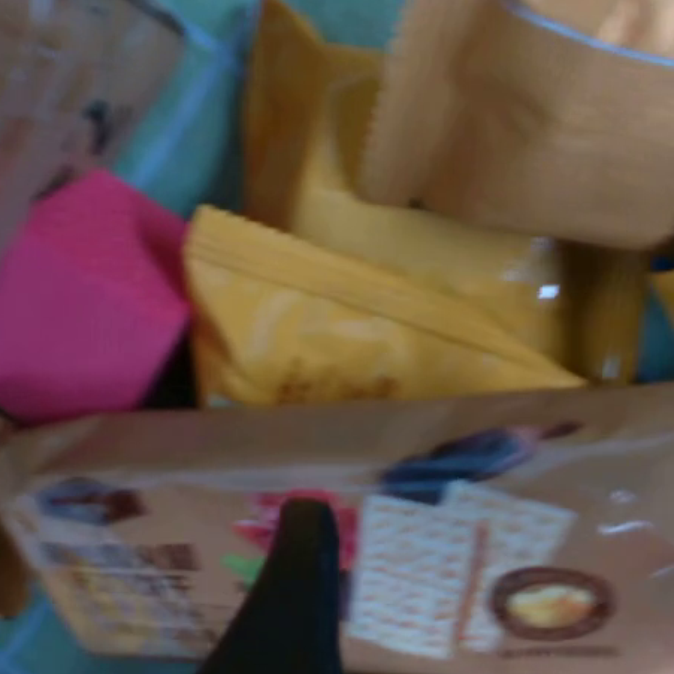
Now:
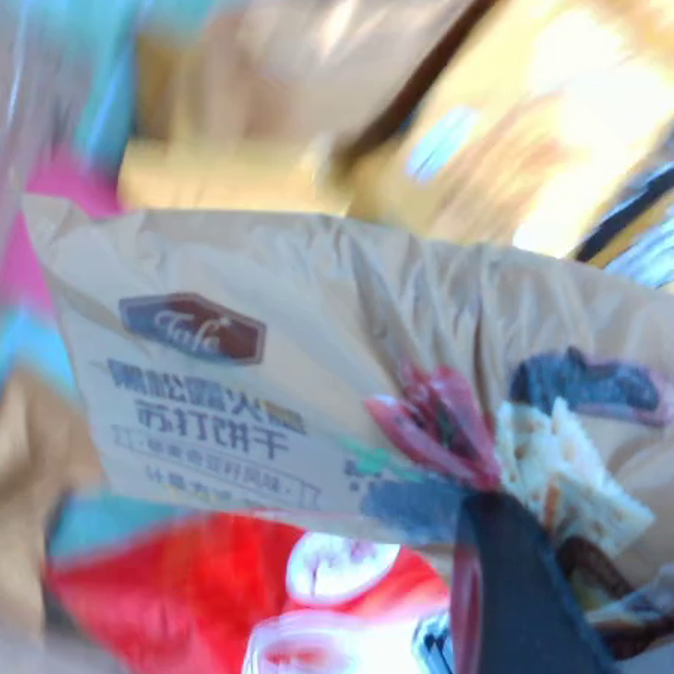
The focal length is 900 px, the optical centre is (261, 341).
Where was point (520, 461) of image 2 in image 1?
moved
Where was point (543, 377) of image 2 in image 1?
moved
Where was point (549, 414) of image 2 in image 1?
moved
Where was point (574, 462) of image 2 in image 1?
moved
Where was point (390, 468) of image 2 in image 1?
moved
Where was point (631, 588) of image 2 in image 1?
moved
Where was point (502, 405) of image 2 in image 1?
moved
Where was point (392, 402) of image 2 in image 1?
moved
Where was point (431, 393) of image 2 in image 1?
moved
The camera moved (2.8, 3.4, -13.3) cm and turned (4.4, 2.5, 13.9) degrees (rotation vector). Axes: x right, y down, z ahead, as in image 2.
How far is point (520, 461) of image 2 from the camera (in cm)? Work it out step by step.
Same point in image 1: it moved, so can't triangulate
Depth by eye ≈ 11.3 cm
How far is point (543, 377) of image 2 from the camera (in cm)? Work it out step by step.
Same point in image 1: it moved, so can't triangulate
Depth by eye ≈ 11.3 cm
